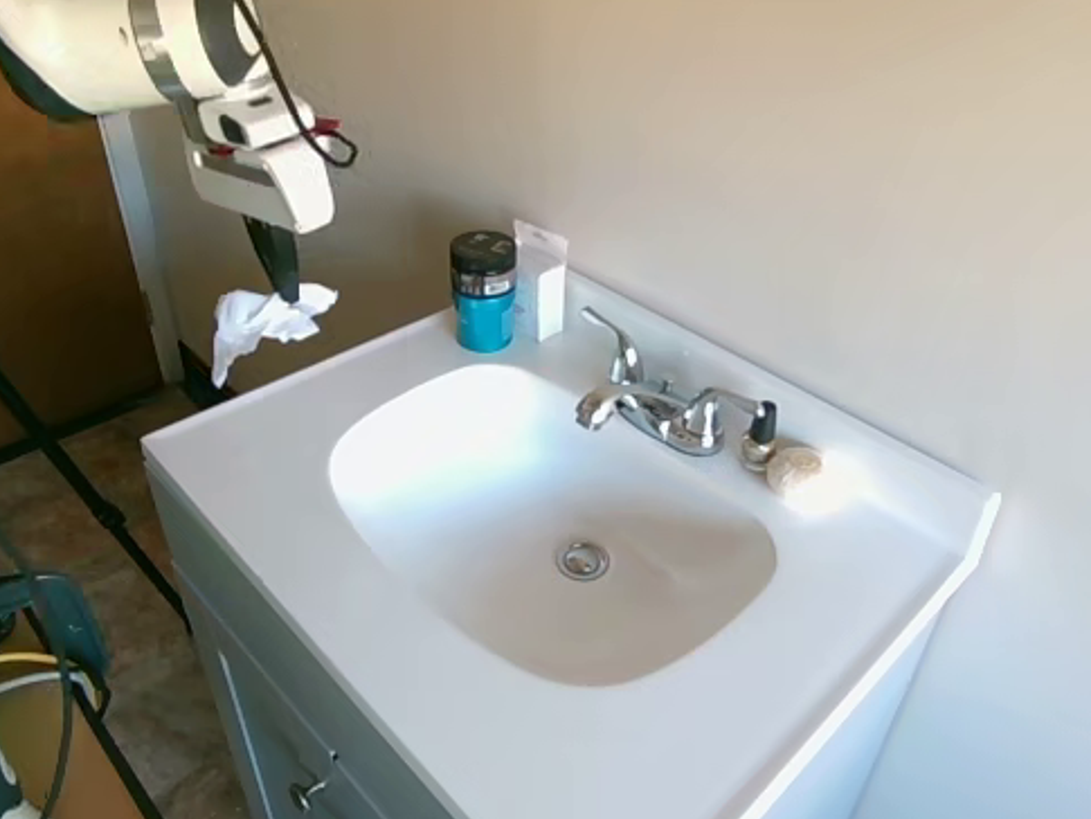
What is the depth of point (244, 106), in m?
0.750
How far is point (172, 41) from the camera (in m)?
0.636
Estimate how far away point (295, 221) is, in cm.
76.2
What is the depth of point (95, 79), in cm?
64.6
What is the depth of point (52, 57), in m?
0.632
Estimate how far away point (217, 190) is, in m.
0.852
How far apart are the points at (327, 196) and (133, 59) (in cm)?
18.5
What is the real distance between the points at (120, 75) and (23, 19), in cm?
6.6
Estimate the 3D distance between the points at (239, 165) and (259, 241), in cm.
8.2
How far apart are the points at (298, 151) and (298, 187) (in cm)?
3.0
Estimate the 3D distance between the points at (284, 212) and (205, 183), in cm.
14.6
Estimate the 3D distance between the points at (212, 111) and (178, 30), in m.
0.115
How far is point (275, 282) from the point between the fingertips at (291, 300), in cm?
2.7
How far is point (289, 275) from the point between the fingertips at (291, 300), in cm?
3.3
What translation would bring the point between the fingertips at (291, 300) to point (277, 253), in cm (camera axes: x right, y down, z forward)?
0.0, -4.1, -4.6
